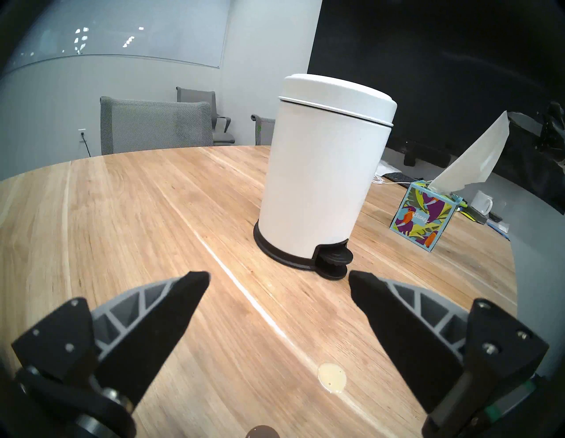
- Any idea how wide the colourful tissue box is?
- 11.2 cm.
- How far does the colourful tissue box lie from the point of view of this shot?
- 46.8 cm.
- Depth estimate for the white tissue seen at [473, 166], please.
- 35.0 cm.
